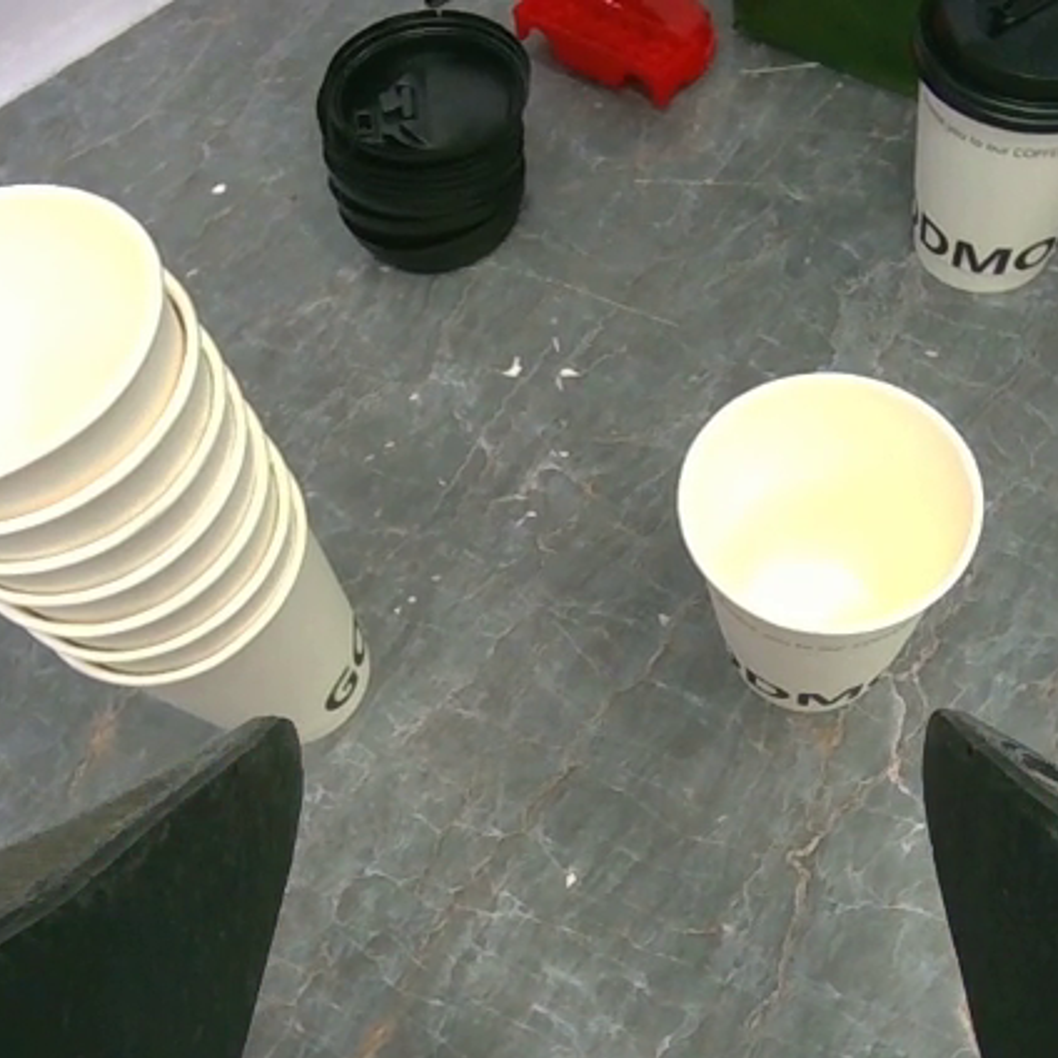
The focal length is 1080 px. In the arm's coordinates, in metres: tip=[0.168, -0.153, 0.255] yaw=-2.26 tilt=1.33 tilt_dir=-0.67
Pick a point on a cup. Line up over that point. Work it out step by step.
Cup: at (827, 480)
Spot straight below the gripper: (693, 968)
Error right in the picture ≈ 0.052 m
Error up in the picture ≈ 0.135 m
Picture right, in the arm's axes = (cos(yaw), sin(yaw)) = (cos(-2.26), sin(-2.26)) = (-0.636, -0.772)
Picture up, in the arm's axes = (-sin(yaw), cos(yaw)) = (0.772, -0.636)
Move = error right × picture right + error up × picture up = 0.052 × (-0.636, -0.772) + 0.135 × (0.772, -0.636) = (0.071, -0.126) m
Target = tip + move = (0.168, -0.153) + (0.071, -0.126) = (0.239, -0.279) m
Length of the move = √(0.071² + (-0.126)²) = 0.145 m
Lined up to begin with (within 0.02 m)? 0.145 ≥ 0.02, so no
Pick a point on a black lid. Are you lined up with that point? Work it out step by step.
Black lid: at (1041, 63)
Spot straight below the gripper: (693, 968)
Error right in the picture ≈ 0.139 m
Error up in the picture ≈ 0.283 m
Picture right, in the arm's axes = (cos(yaw), sin(yaw)) = (cos(-2.26), sin(-2.26)) = (-0.636, -0.772)
Picture up, in the arm's axes = (-sin(yaw), cos(yaw)) = (0.772, -0.636)
Move = error right × picture right + error up × picture up = 0.139 × (-0.636, -0.772) + 0.283 × (0.772, -0.636) = (0.130, -0.287) m
Target = tip + move = (0.168, -0.153) + (0.130, -0.287) = (0.298, -0.440) m
Length of the move = √(0.130² + (-0.287)²) = 0.315 m
Lined up (within 0.02 m)? 0.315 ≥ 0.02, so no
